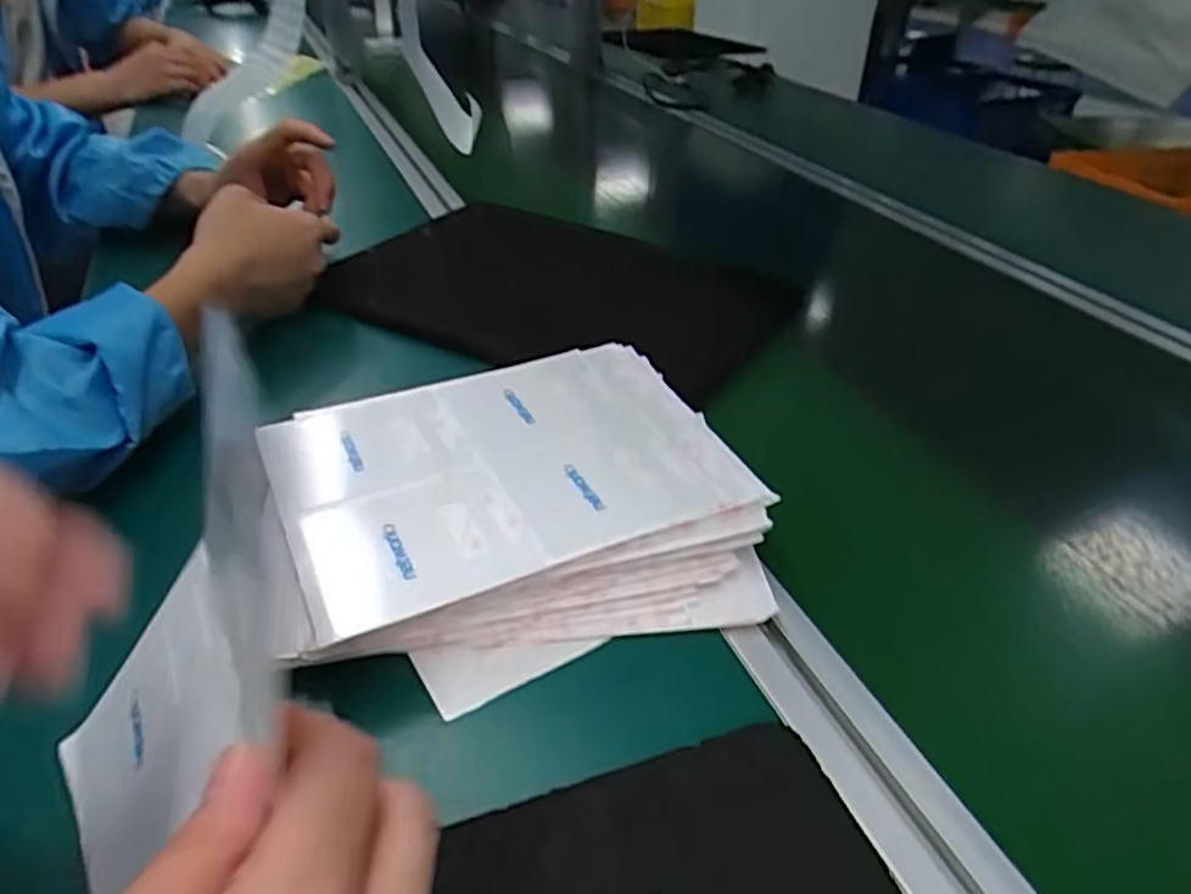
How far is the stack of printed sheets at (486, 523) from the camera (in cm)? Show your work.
Endpoints: (288, 560), (779, 497)
Actual size: about 25.0 cm
Apparent size = sqrt((779 - 288)^2 + (560 - 497)^2) = 495 px
Focal length: about 760 px
Depth = focal length * actual size / apparent size = 760 * 25.0 / 495 = 38.4 cm
